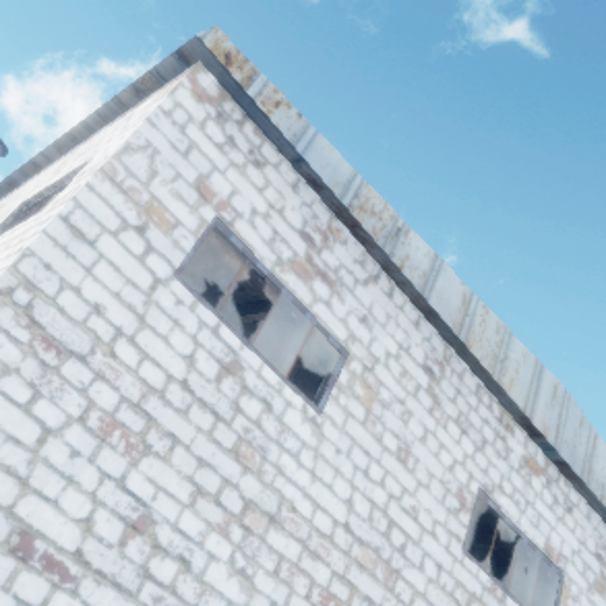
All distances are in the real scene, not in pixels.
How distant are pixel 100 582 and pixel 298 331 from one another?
774 cm

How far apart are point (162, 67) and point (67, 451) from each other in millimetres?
5227

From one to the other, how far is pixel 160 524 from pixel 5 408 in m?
2.14

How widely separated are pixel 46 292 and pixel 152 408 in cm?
175

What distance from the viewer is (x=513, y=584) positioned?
18.6m

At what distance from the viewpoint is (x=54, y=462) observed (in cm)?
687

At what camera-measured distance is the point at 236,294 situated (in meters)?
13.9

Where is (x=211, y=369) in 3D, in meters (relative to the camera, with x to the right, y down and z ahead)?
(-1.11, 0.76, 8.21)

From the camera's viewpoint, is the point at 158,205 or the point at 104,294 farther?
the point at 158,205

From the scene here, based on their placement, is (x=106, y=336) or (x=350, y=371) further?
(x=350, y=371)

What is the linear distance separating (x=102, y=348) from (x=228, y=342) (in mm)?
1666

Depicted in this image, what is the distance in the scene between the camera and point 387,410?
10.2 metres

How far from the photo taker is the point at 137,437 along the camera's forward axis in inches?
295

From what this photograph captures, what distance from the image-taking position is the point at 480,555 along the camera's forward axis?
61.4ft

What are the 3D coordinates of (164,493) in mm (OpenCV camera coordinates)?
(-1530, 2031, 7640)

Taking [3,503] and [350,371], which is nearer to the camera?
[3,503]

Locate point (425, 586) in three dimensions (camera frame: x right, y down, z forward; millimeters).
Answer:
(1736, 3976, 10257)

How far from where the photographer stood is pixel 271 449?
28.5 feet

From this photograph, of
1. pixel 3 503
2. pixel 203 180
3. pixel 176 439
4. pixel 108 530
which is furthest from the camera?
pixel 203 180

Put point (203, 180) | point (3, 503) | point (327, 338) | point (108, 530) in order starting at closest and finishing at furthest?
point (3, 503) → point (108, 530) → point (203, 180) → point (327, 338)

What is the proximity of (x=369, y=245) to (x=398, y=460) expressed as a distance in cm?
319

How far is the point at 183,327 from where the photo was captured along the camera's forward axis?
26.2 ft

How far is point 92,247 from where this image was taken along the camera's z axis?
24.0 feet
